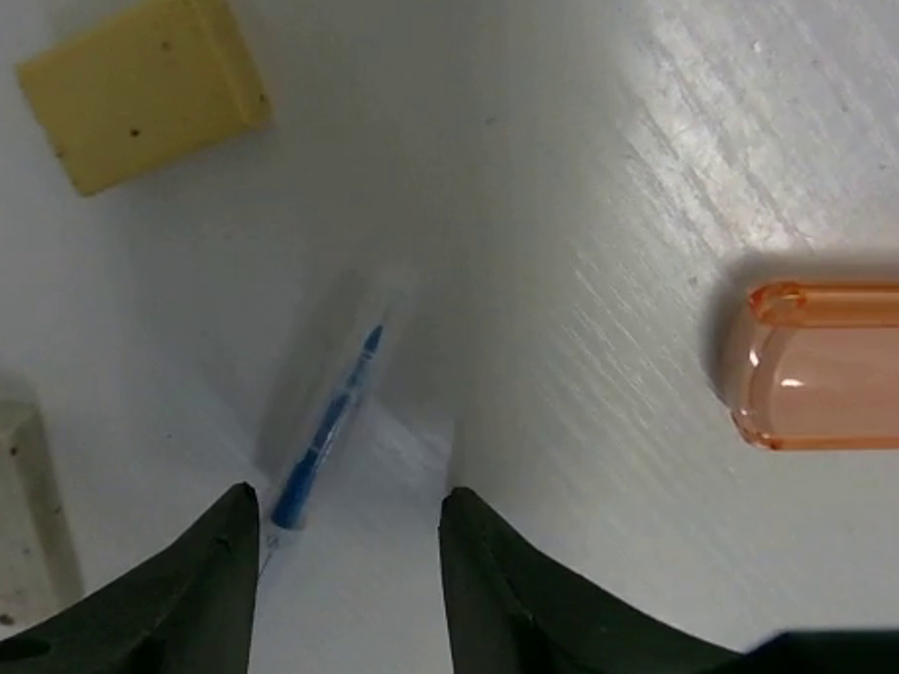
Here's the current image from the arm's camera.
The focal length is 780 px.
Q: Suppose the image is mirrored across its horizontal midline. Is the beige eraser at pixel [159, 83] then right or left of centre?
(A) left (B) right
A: (A) left
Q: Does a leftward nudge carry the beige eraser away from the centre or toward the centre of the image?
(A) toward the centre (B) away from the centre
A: (B) away from the centre
